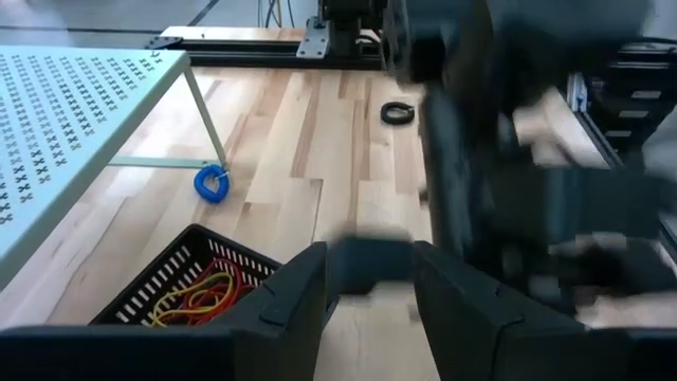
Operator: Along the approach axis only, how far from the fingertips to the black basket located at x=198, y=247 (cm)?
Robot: Approximately 18.0 centimeters.
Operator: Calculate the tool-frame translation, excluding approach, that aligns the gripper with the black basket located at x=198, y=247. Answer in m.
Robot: 0.142 meters left, 0.097 meters down.
